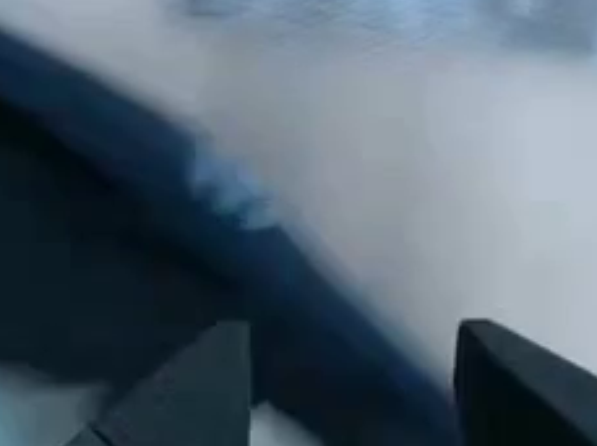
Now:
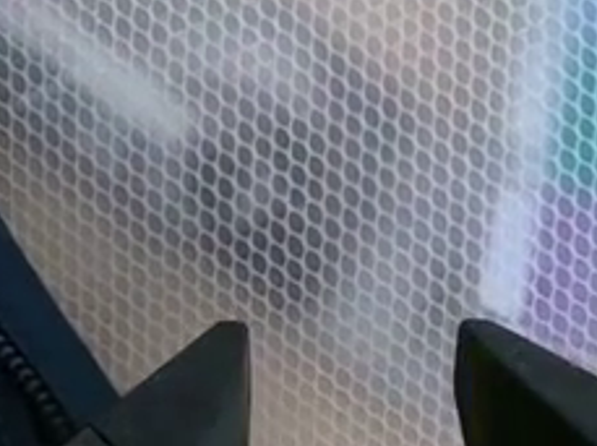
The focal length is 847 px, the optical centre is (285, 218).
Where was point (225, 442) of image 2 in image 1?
on the gripper
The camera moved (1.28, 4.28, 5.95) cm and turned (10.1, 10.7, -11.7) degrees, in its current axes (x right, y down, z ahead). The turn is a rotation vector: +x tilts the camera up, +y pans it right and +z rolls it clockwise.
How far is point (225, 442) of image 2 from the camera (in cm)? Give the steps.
Match in image 1: it moves with the camera, so can't triangulate
Depth by eye ≈ 8.2 cm
